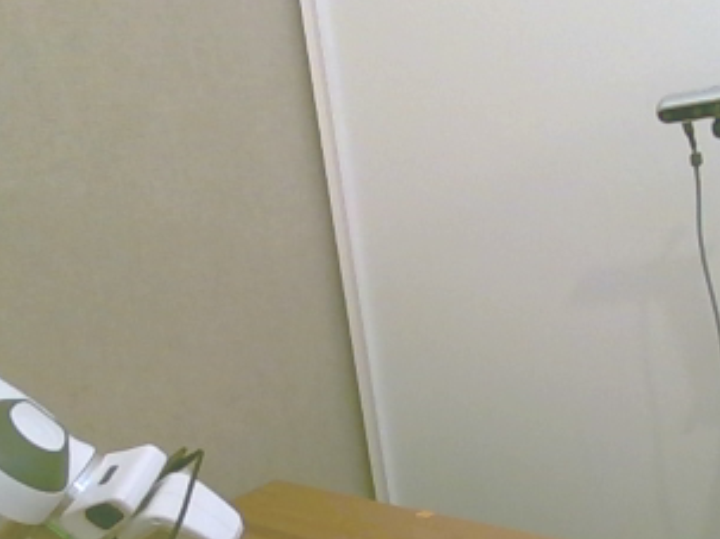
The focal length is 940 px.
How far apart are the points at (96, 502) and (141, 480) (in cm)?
3.8
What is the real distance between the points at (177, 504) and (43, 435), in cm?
11.9
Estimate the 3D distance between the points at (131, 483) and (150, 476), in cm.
1.7
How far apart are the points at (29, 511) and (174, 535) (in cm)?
12.8
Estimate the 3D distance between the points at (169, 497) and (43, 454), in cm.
11.4
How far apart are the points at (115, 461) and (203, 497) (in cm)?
8.3
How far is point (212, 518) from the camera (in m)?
0.756
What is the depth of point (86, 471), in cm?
76.2
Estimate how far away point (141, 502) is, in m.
0.736
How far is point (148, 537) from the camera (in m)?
0.773
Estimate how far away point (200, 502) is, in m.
0.758
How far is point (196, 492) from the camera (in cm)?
76.0
